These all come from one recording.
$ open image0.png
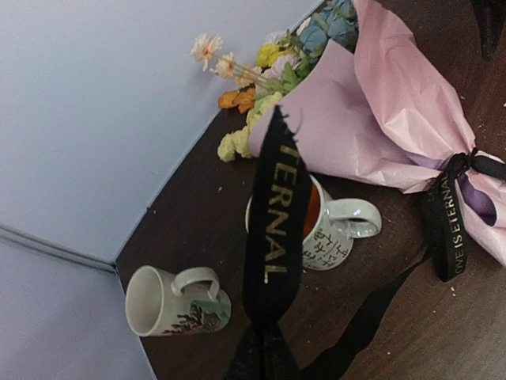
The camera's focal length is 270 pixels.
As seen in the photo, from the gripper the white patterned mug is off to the left.
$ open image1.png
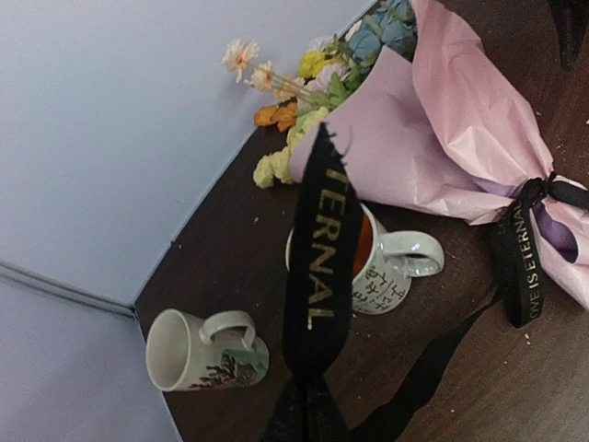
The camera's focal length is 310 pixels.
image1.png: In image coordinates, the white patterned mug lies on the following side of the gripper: left.
